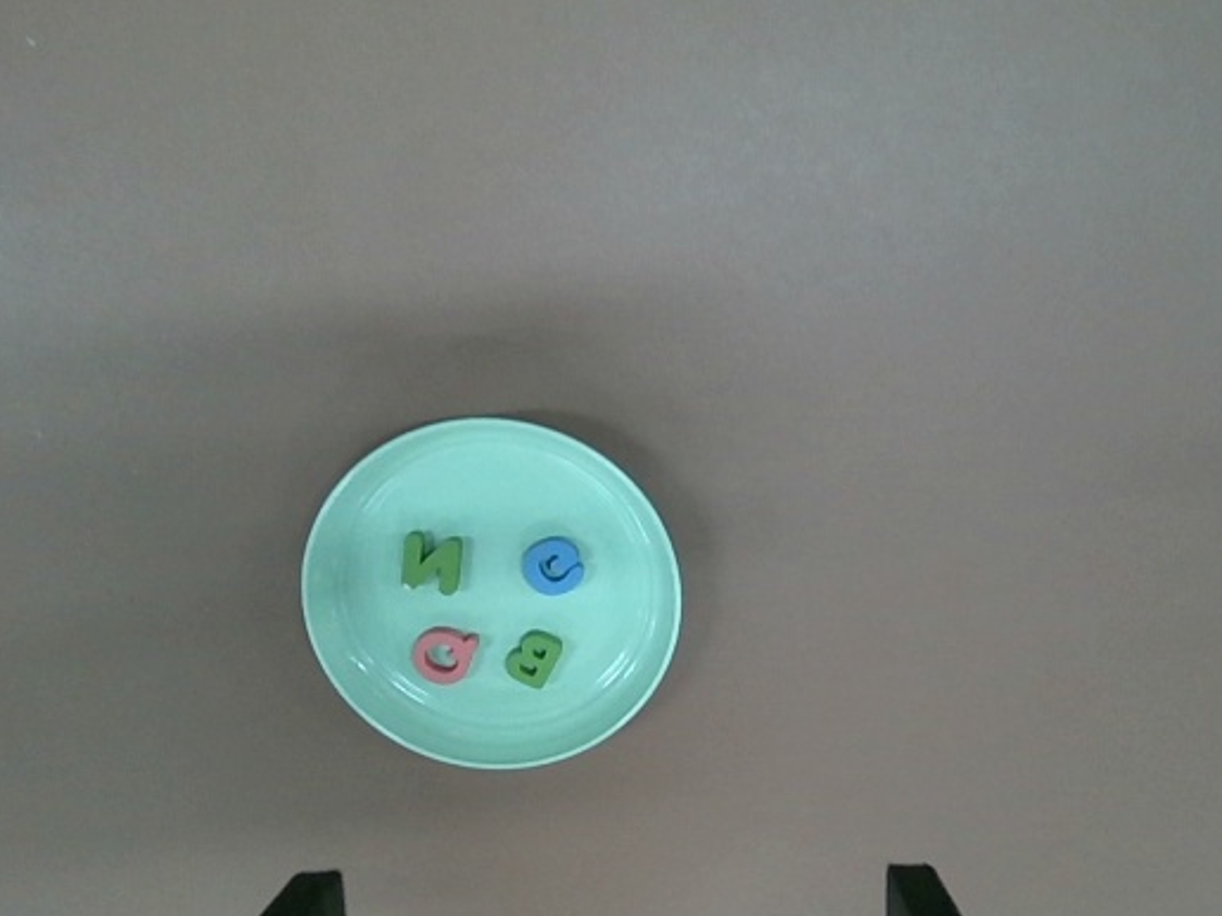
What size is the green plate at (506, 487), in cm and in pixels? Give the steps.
Actual size ≈ 19.7 cm
Edges: (302, 593), (679, 593)
Size in the image = 679 - 302 = 377 px
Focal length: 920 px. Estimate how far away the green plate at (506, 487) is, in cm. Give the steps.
Depth = focal length * actual size / size in the image = 920 * 19.7 / 377 = 48.1 cm
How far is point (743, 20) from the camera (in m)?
0.424
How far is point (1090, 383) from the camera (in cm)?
48.5
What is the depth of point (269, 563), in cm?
49.9
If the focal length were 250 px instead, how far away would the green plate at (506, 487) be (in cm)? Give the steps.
Depth = focal length * actual size / size in the image = 250 * 19.7 / 377 = 13.1 cm
